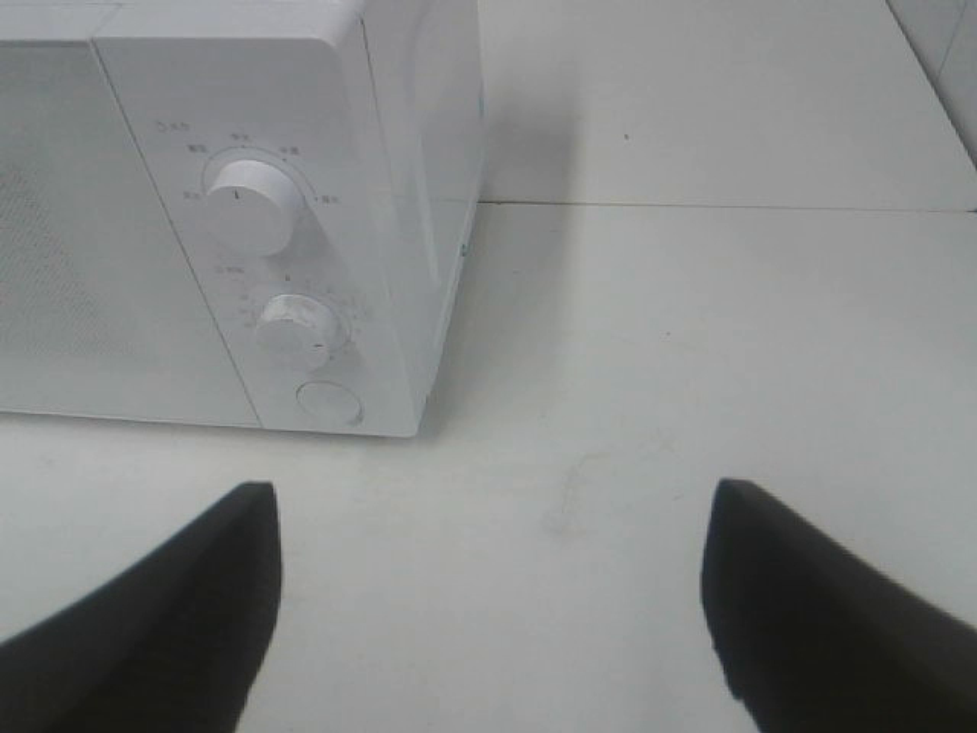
Query: How far is the round button located at 255,205 laterally from where the fingertips are?
1. right: 9.0 centimetres
2. left: 9.0 centimetres
Result: 2
Query: What is the vertical displacement of the round button located at 255,205 from the gripper axis in the gripper frame?
Result: Up: 1.2 centimetres
Query: How far forward, along the gripper's axis, is the round button located at 255,205 from the tips of the jaws?
1. 30.3 centimetres
2. 20.7 centimetres
Result: 2
